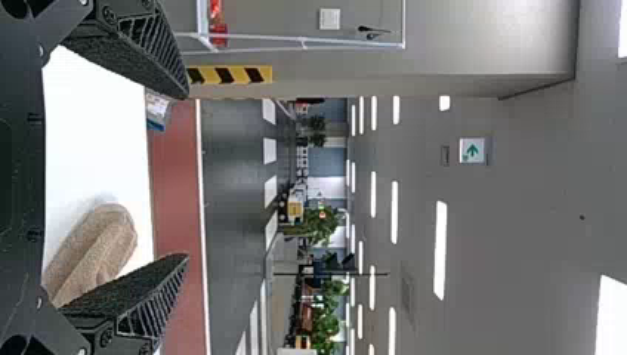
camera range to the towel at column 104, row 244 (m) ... 0.37
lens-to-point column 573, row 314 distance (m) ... 2.02
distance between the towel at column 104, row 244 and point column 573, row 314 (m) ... 2.64
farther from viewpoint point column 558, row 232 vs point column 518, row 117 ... point column 518, row 117
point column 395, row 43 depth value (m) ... 1.94
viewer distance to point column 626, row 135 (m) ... 1.66
